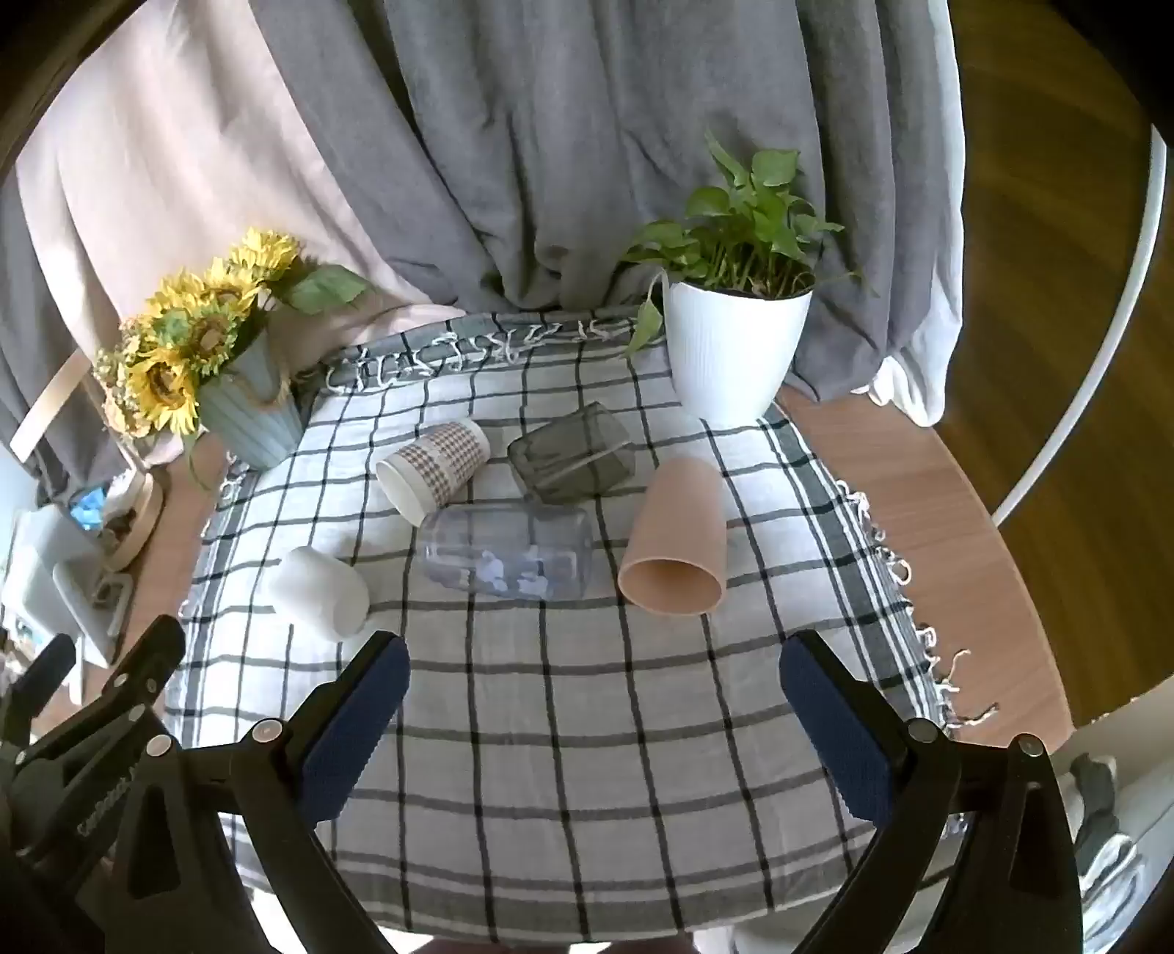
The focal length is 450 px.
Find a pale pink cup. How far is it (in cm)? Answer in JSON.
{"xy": [674, 558], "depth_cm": 27.8}
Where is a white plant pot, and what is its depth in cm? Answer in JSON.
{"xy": [731, 346], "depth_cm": 36.0}
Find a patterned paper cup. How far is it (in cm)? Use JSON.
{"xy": [425, 472], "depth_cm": 36.0}
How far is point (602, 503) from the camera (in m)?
0.399
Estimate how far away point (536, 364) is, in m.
0.530
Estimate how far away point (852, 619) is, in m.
0.308
